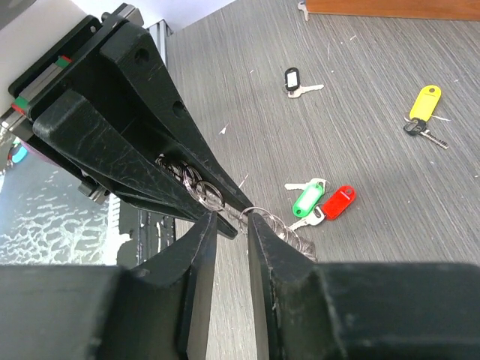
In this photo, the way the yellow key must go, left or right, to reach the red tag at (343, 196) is left.
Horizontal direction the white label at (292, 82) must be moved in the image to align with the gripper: left.
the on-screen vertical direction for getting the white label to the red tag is down
